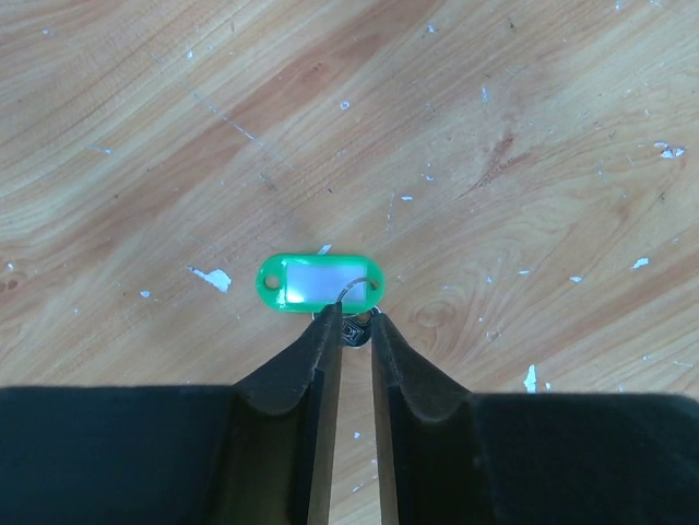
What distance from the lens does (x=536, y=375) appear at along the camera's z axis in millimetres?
175

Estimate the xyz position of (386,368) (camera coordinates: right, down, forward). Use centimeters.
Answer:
(0.6, 2.2, 9.3)

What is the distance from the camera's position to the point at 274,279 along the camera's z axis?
16.4 cm

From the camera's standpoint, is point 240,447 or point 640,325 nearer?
point 240,447

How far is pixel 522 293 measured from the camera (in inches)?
6.62

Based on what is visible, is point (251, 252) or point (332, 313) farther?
point (251, 252)

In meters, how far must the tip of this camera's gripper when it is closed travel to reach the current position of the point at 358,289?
0.017

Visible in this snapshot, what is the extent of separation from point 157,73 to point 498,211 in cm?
13.3

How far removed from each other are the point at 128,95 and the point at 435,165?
0.371ft

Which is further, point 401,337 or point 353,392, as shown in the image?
point 353,392

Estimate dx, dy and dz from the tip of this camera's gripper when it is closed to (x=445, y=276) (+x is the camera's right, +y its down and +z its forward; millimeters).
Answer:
(35, -15, 17)

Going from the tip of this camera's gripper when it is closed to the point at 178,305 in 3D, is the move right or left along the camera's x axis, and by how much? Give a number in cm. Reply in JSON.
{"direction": "left", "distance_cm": 6.9}

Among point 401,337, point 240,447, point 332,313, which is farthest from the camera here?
point 332,313

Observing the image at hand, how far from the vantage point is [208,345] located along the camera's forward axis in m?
0.169

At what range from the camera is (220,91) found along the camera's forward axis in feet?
0.495

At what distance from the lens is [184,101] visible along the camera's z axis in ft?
0.496

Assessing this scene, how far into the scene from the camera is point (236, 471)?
0.127 ft

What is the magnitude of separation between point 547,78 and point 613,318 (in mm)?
97

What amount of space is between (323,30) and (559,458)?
15.4cm

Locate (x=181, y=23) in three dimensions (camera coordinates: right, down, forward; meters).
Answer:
(-0.060, -0.084, 0.146)

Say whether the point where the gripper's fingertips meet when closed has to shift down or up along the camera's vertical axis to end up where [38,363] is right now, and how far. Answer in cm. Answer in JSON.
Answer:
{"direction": "down", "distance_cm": 2.1}

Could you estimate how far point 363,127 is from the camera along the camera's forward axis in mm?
155

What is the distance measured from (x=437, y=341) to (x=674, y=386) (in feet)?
0.341

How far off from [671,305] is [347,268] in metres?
0.132

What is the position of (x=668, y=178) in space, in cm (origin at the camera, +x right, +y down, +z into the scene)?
(11.9, -3.3, 16.1)

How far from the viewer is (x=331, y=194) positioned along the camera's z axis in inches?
6.26

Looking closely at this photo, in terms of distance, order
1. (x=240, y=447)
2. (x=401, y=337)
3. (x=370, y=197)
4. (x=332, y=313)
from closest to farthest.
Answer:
(x=240, y=447)
(x=401, y=337)
(x=332, y=313)
(x=370, y=197)
